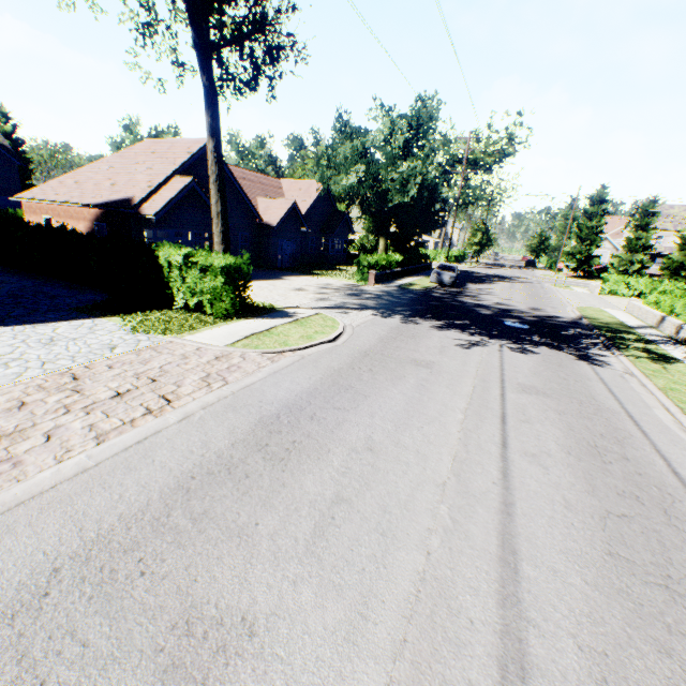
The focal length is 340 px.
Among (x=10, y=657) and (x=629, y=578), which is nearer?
(x=10, y=657)

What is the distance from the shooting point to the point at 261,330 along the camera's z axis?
1101 cm

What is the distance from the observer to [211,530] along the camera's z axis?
12.8 ft

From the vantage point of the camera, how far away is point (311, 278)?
2438 centimetres

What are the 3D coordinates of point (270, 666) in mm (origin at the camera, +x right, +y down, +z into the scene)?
(-582, 2598, 2758)

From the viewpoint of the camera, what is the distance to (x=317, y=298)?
57.4 feet

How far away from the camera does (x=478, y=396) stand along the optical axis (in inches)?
316

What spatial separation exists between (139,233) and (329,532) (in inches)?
773

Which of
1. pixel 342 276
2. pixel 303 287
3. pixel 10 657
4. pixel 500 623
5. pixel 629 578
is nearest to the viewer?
pixel 10 657

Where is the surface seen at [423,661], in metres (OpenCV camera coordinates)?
(0.68, 2.68, 2.89)

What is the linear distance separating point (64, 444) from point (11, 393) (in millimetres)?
2354

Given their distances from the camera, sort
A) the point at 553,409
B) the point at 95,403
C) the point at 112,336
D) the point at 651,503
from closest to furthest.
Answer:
the point at 651,503 < the point at 95,403 < the point at 553,409 < the point at 112,336

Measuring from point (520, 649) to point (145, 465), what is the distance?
15.6 ft

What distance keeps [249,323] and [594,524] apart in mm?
10170

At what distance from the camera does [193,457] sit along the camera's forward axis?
198 inches

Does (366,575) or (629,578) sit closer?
(366,575)

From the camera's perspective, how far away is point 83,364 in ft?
25.1

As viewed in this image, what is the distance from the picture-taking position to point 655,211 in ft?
140

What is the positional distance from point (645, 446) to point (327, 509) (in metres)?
6.38

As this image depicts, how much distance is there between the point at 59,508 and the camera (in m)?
3.98

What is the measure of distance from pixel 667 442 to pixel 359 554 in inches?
274

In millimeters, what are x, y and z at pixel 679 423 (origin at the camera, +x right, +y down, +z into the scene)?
(7554, 1819, 7711)

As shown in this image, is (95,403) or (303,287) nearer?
(95,403)
